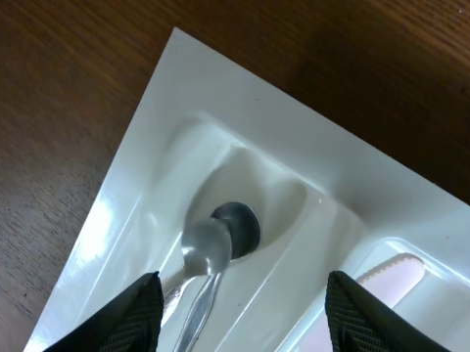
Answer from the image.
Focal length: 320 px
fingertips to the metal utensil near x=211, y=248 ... 5cm
